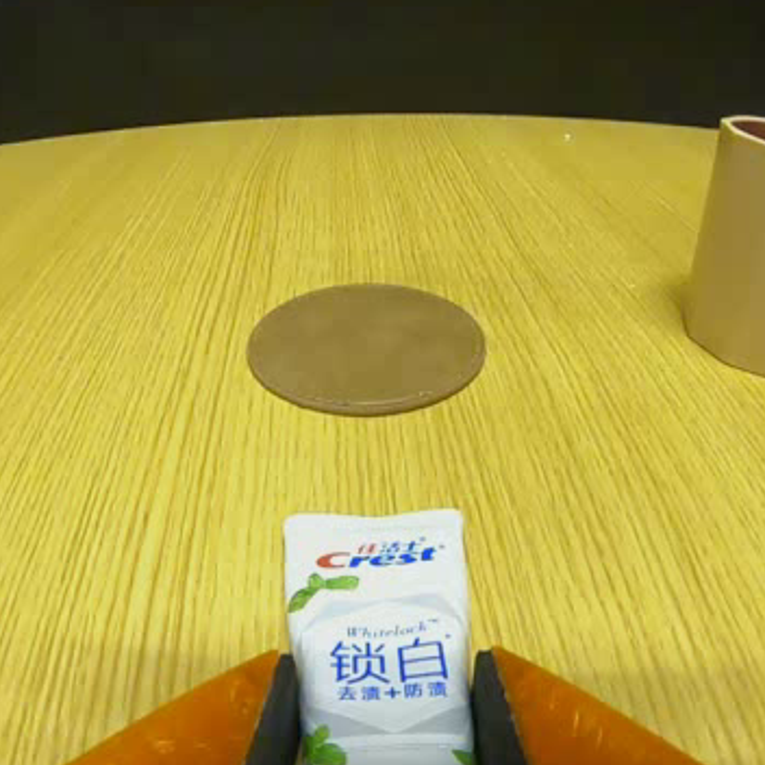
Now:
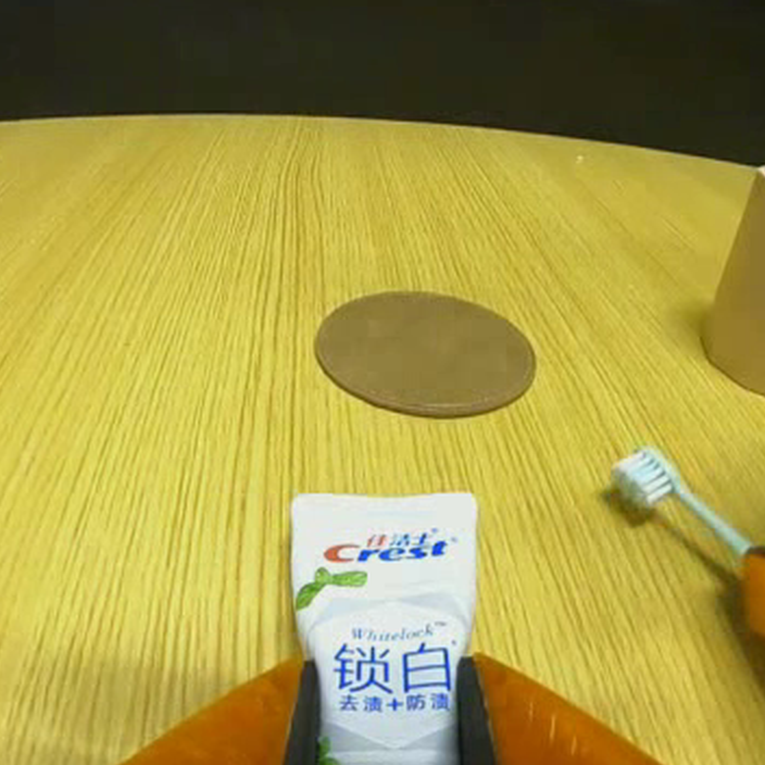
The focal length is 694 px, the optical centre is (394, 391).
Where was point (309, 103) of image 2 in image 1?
[284, 104]
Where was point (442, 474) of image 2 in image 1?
[365, 475]
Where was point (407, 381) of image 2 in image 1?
[338, 379]
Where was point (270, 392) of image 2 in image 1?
[194, 398]
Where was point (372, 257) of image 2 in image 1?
[326, 252]
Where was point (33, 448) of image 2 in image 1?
out of view
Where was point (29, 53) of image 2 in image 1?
[2, 77]
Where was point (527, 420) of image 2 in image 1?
[467, 413]
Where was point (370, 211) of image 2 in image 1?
[332, 206]
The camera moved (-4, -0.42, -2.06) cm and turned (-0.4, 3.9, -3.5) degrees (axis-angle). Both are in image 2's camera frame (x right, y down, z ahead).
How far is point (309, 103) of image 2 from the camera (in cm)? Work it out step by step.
Same point in image 1: (284, 104)
Lens distortion: too large to triangulate
Depth ≈ 56.1 cm
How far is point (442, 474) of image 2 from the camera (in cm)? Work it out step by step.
Same point in image 1: (365, 475)
Lens distortion: too large to triangulate
Depth ≈ 22.1 cm
